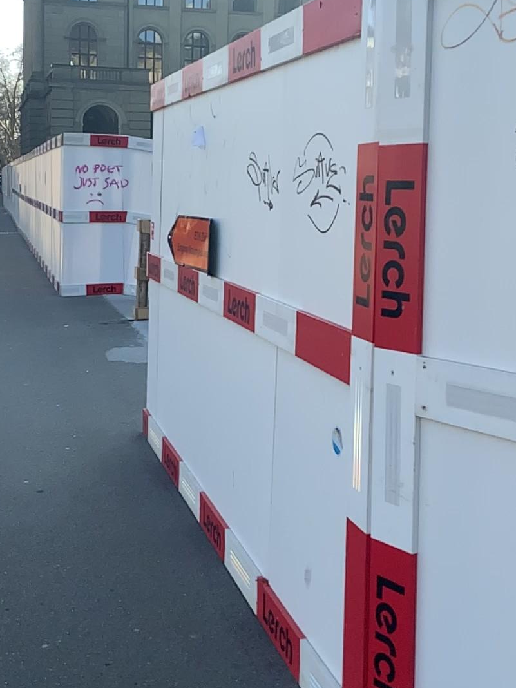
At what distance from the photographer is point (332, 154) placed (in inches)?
118

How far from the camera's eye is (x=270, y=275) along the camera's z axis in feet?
11.7

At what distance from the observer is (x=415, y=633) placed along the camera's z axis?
8.52ft

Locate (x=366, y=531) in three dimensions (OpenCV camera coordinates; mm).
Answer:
(278, 479, 2663)

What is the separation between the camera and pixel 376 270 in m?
2.58

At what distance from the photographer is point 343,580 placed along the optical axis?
2743 millimetres

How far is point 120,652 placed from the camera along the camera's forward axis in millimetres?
3382

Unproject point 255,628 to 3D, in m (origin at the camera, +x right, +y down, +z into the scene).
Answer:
(-0.01, 0.97, 3.55)

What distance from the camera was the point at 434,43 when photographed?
7.75 feet

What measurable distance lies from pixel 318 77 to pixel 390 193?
2.38 ft

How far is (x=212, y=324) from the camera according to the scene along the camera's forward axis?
439 cm

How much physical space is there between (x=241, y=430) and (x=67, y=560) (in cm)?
91

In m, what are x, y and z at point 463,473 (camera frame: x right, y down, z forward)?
(0.48, 0.30, 2.41)

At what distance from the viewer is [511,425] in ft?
7.49
